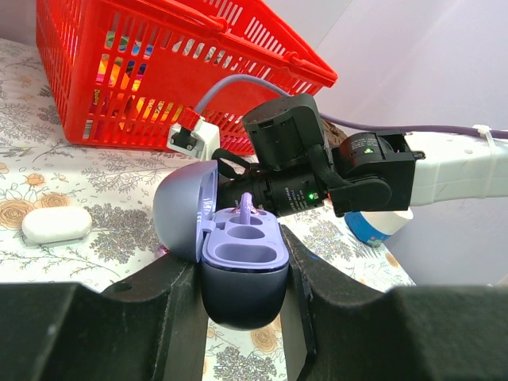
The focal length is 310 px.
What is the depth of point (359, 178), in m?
0.285
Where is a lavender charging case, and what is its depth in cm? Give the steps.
Position in the image: (189, 230)
Opposite edges: (179, 169), (275, 316)
Size in the image = sqrt((275 - 179)^2 + (316 - 169)^2) = 176 px
True size ≈ 5.4 cm
Distance from the camera = focal length * true size / size in the image = 310 * 5.4 / 176 = 9.5 cm
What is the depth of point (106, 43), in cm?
34.0
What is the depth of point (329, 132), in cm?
75.4
